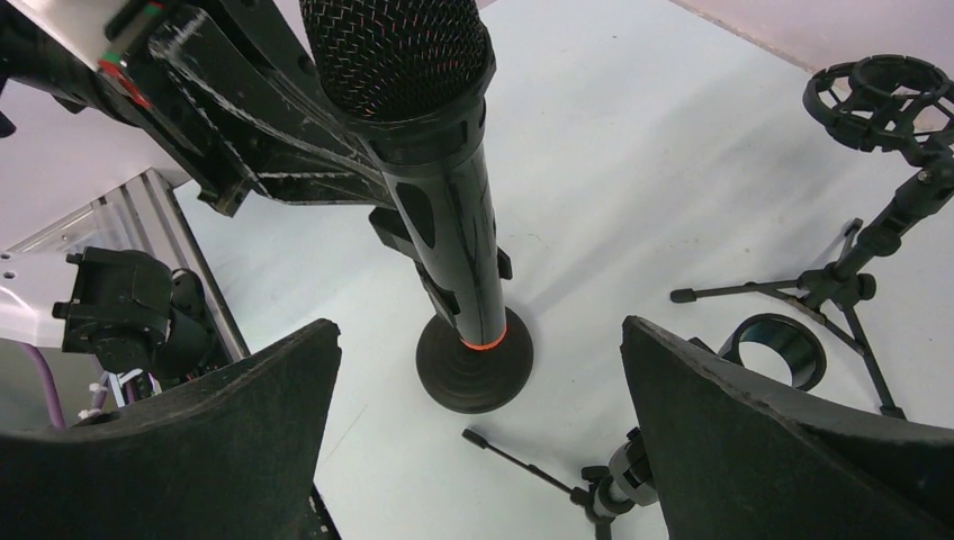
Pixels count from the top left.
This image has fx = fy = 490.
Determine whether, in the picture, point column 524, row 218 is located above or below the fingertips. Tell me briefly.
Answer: In the picture, point column 524, row 218 is above the fingertips.
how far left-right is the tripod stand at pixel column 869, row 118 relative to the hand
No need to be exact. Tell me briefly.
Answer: Should be 255 mm right.
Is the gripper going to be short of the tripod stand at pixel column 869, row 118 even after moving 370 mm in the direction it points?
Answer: no
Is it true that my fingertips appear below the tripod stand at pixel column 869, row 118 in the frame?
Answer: Yes.
